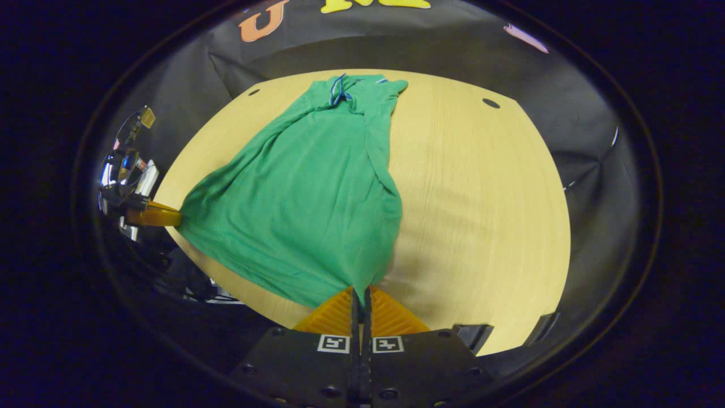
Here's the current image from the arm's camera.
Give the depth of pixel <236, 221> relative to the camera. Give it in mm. around 222 millimetres
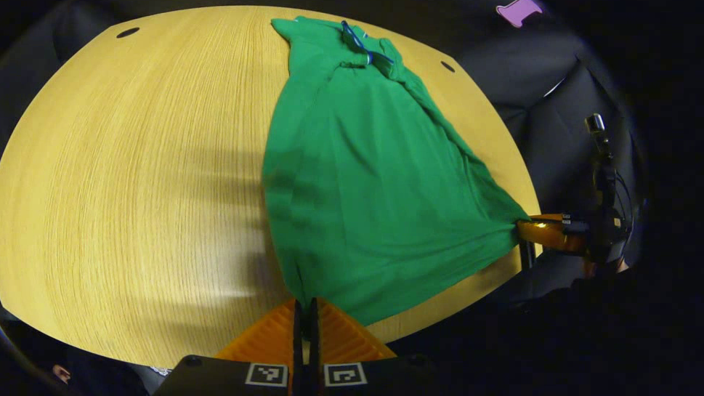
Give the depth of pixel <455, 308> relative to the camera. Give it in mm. around 234 millimetres
